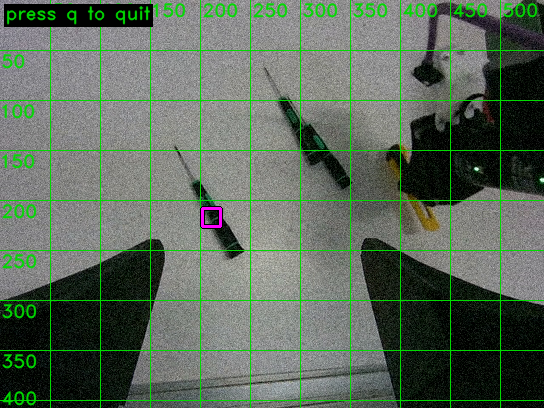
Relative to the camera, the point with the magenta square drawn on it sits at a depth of thirty-seven centimetres.
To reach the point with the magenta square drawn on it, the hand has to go left.
